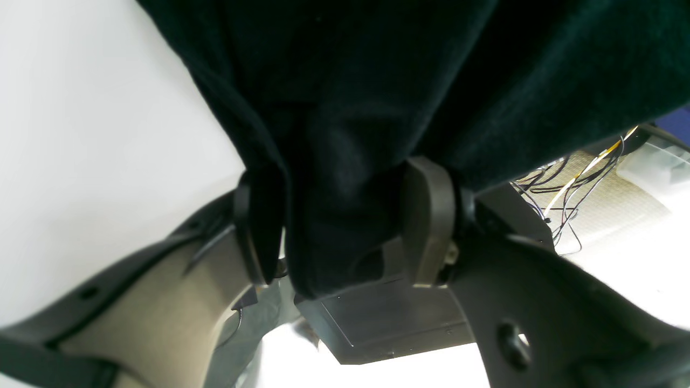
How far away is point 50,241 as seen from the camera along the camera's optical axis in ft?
0.518

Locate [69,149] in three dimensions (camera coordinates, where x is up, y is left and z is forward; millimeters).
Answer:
(21, 123, 126)

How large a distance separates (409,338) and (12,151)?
0.568m

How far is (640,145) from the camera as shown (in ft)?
2.338

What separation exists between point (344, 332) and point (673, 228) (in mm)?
929

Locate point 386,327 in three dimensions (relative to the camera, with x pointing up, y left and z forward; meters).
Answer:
(-0.242, -0.067, 0.543)

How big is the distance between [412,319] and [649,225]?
2.517ft

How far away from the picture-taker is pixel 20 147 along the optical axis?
127 millimetres

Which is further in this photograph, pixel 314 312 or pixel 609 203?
pixel 609 203

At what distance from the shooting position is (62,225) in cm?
15.1

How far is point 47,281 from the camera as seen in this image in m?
0.177

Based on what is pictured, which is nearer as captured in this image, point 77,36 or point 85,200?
point 77,36

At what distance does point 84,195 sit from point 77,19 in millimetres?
83

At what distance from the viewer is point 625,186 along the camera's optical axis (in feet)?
2.495

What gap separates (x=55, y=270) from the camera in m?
0.170

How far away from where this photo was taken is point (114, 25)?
0.101 metres

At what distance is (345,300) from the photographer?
1.733 ft

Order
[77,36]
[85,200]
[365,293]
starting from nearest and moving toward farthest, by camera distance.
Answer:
[77,36]
[85,200]
[365,293]

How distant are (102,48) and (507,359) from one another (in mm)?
162

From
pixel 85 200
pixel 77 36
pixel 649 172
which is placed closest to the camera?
pixel 77 36

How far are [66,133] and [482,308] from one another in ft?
0.564

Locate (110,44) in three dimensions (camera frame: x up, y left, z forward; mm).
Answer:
(55, 87, 105)
